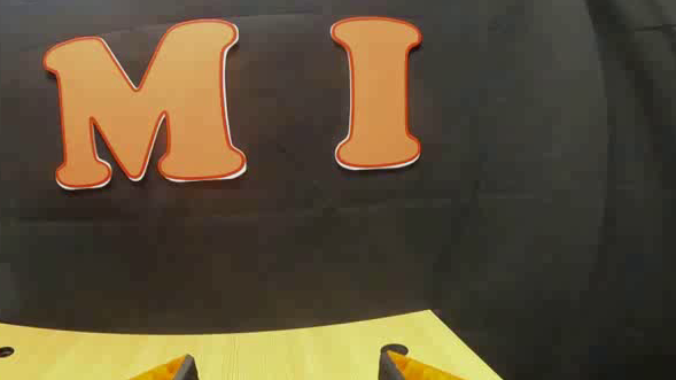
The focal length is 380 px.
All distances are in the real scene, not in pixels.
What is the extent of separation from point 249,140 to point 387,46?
0.323 meters

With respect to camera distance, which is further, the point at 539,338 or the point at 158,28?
the point at 539,338

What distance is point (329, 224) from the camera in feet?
2.225

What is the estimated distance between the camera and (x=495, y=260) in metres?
0.753

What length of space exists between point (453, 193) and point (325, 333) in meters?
0.415

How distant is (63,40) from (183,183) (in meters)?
0.395

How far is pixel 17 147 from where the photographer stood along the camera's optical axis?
0.493m

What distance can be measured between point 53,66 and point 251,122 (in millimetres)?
399

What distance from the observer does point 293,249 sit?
0.670m

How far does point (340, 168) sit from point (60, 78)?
0.552 meters

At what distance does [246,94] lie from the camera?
1.946 ft

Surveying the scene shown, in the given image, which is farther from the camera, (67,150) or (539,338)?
(539,338)

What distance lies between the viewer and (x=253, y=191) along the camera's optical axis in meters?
0.630

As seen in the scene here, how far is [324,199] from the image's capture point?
0.666 metres

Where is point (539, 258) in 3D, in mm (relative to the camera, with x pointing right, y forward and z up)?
(459, 725, -167)

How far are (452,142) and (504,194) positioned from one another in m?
0.177

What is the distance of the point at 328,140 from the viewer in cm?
64.8

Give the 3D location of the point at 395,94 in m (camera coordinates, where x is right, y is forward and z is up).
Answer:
(0.111, 0.659, 0.199)

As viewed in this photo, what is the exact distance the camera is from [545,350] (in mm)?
701

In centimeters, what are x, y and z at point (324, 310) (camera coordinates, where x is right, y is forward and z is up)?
(-2.2, 71.5, -27.8)
